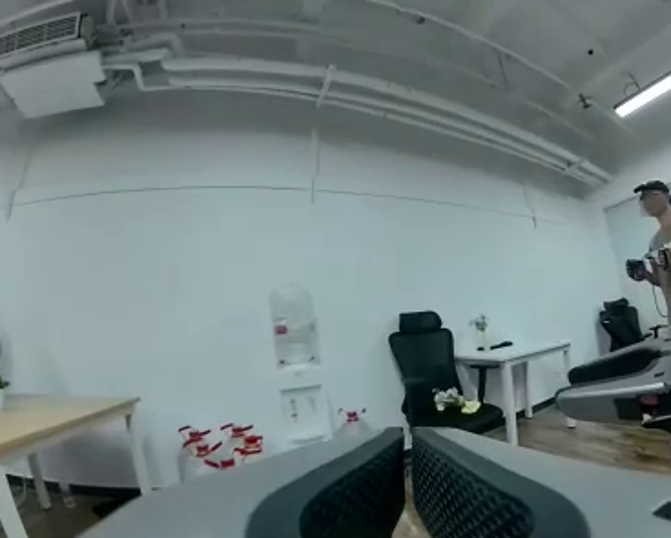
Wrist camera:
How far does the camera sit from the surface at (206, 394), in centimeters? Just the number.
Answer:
161.1
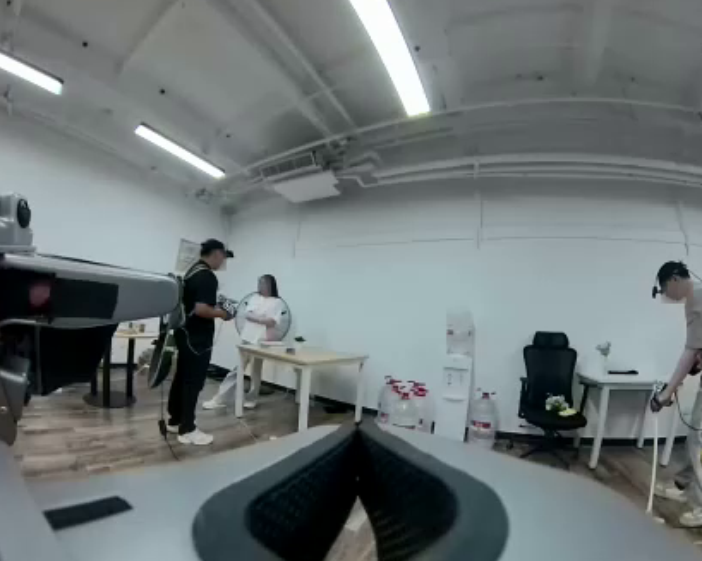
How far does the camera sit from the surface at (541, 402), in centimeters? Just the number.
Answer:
185.9
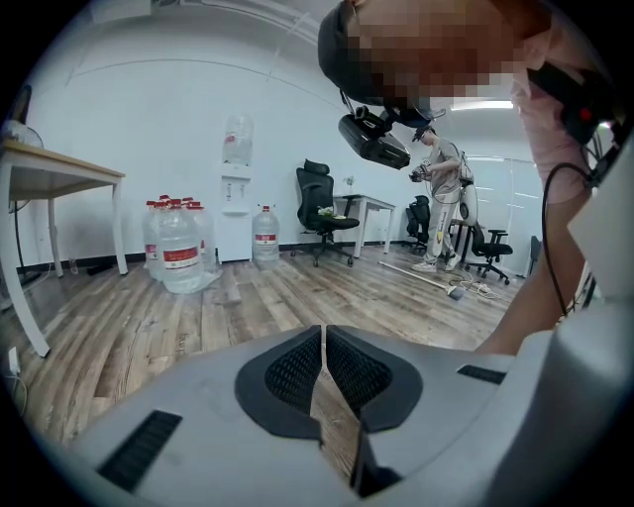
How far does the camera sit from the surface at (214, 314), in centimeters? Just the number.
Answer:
54.7
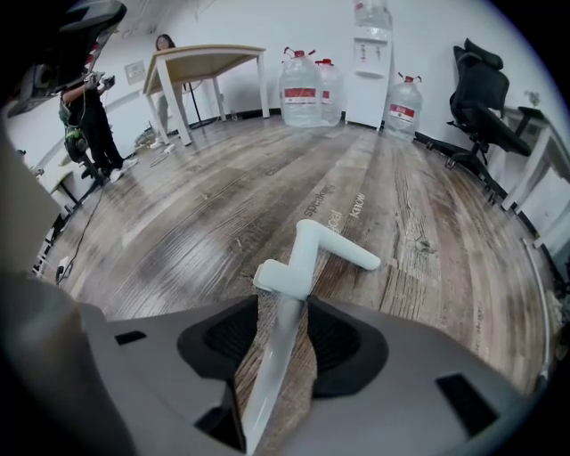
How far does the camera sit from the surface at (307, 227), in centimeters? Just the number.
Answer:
12.1
